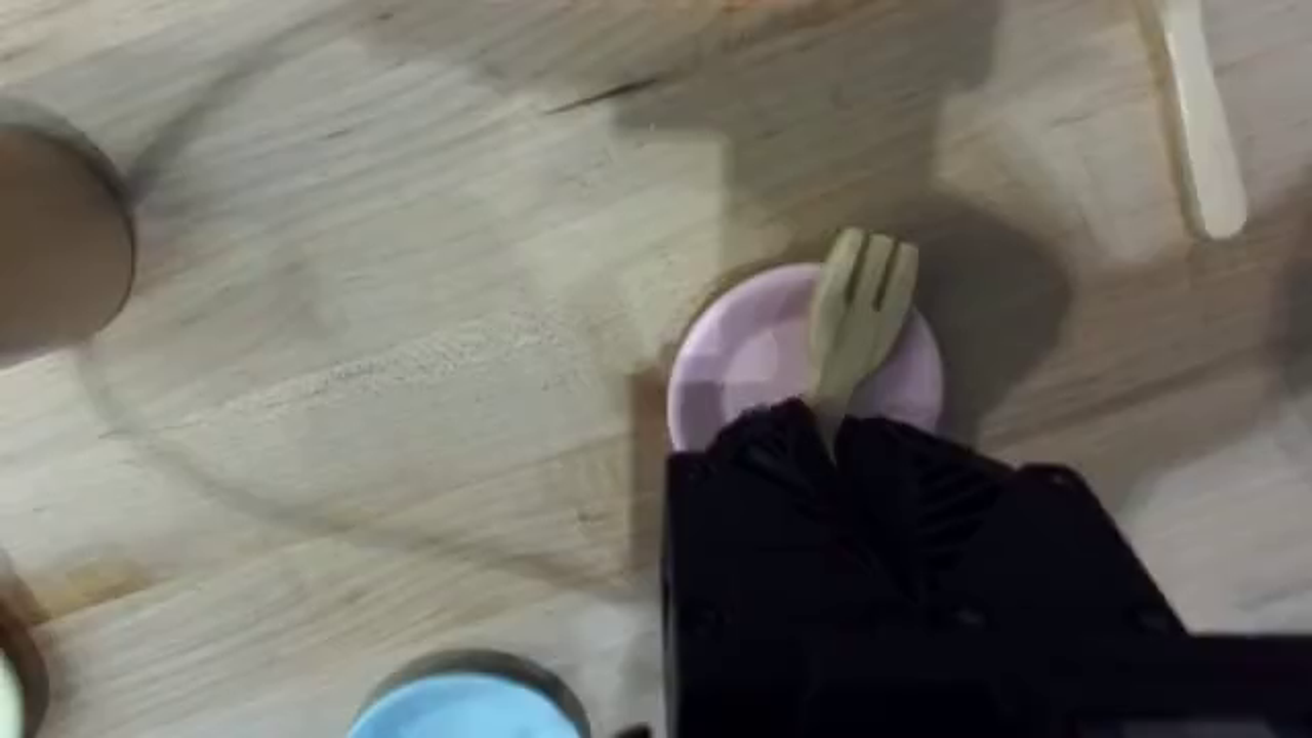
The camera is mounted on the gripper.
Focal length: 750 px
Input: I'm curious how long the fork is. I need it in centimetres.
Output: 5.1 cm
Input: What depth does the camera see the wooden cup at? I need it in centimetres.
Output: 16.9 cm
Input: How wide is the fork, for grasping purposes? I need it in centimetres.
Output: 2.4 cm
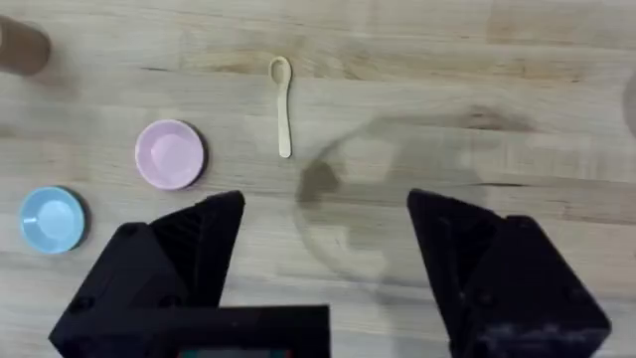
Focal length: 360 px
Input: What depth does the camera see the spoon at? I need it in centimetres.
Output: 40.1 cm
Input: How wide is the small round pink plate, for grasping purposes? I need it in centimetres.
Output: 8.3 cm
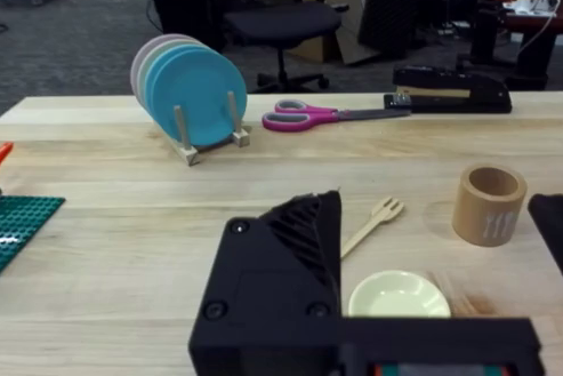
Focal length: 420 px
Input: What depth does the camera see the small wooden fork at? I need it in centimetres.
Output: 41.5 cm
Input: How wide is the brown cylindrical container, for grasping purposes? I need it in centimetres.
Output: 5.5 cm
